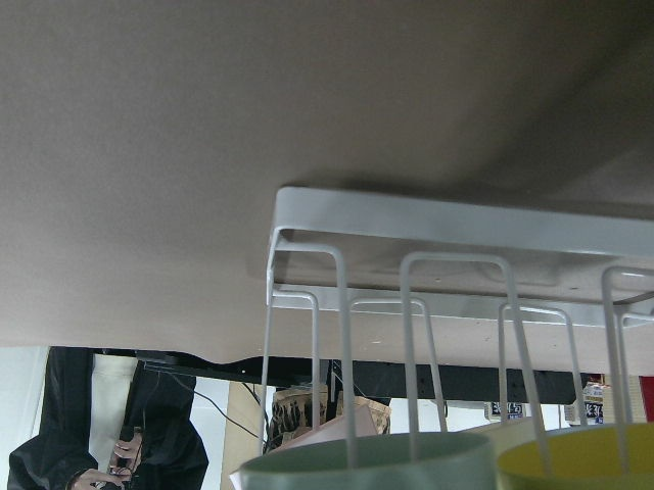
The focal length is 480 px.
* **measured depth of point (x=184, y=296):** 313mm.
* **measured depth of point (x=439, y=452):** 160mm.
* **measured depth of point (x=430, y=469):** 122mm.
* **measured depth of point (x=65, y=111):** 120mm.
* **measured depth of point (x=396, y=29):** 91mm.
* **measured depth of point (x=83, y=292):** 312mm.
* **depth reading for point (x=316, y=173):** 147mm.
